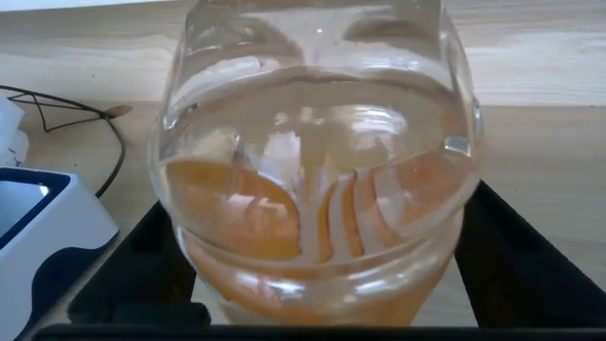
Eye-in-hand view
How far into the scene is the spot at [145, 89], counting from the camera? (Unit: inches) I'd estimate 19.2 inches.
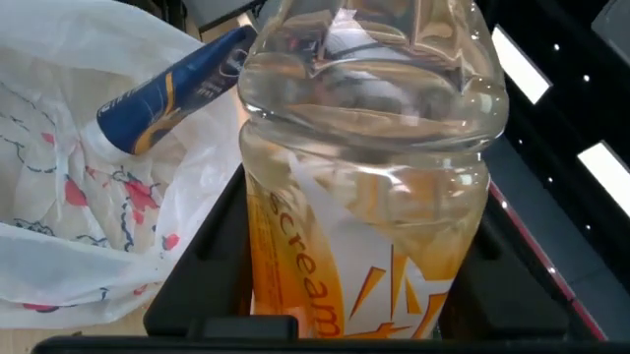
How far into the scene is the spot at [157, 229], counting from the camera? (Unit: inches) I'd estimate 13.0 inches.
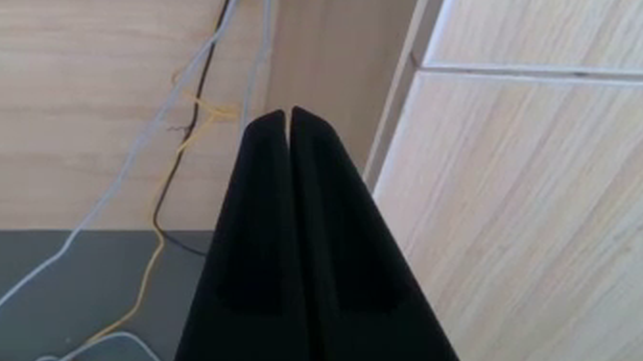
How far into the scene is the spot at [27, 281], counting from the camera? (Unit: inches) I'd estimate 43.9 inches.
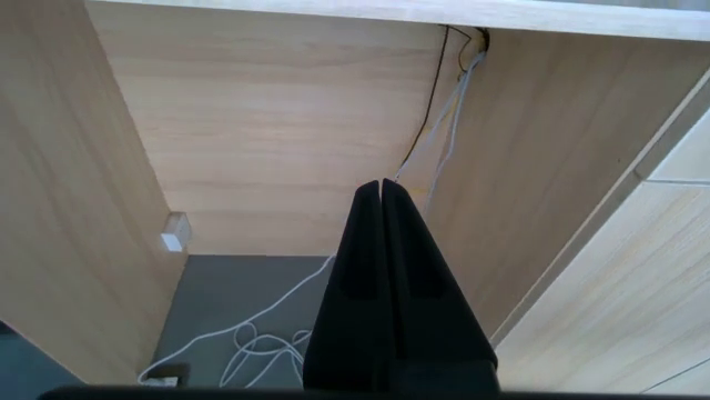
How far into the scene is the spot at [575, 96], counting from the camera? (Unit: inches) I'd estimate 18.3 inches.
